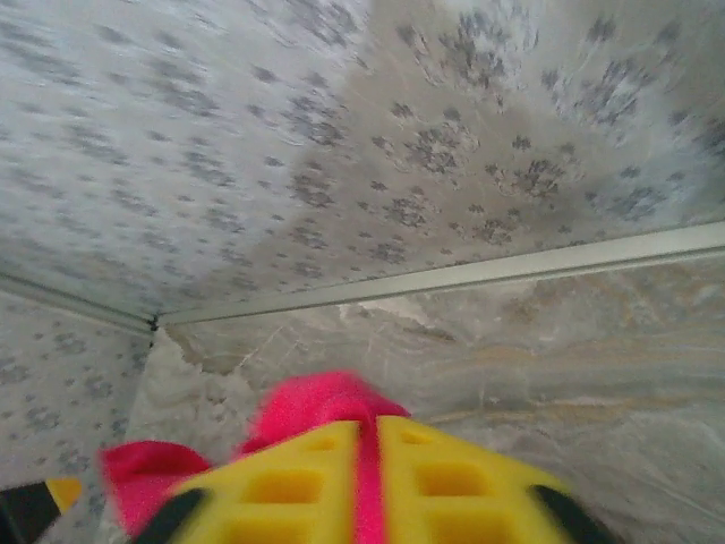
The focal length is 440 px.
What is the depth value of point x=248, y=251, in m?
Approx. 0.501 m
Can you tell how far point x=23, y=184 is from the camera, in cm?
Approx. 41.3 cm
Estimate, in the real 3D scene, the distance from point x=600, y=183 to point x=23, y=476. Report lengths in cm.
Approx. 81.9 cm
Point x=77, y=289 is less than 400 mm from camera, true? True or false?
False
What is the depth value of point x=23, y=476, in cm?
Approx. 63.3 cm
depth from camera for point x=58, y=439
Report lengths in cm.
Approx. 67.5 cm
